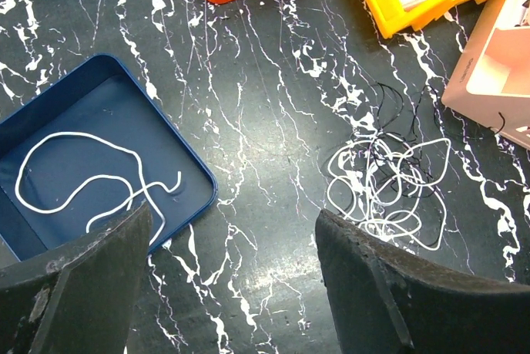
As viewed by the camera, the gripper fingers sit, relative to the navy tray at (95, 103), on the right.
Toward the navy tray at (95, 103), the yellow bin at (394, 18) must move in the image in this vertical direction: down.
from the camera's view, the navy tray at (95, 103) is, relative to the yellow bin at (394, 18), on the left.
